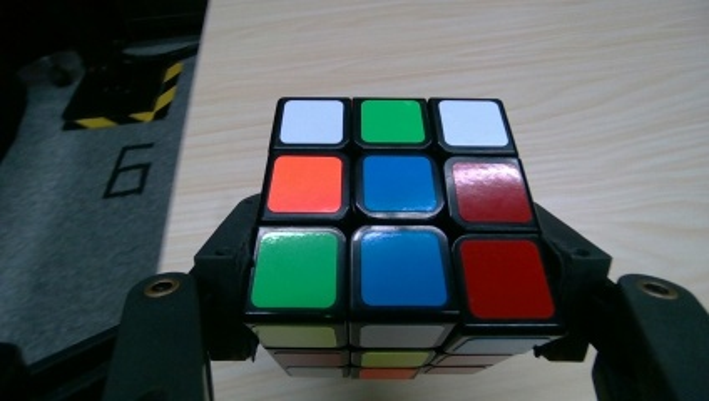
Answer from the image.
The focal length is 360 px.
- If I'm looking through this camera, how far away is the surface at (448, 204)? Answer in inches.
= 2.9
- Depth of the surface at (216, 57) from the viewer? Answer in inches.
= 11.5
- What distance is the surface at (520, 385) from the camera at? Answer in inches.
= 5.6
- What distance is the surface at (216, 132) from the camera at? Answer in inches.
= 9.4
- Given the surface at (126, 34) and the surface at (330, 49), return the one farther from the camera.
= surface at (126, 34)
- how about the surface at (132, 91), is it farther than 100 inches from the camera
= no
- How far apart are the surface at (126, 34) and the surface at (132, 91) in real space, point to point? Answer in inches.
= 10.7
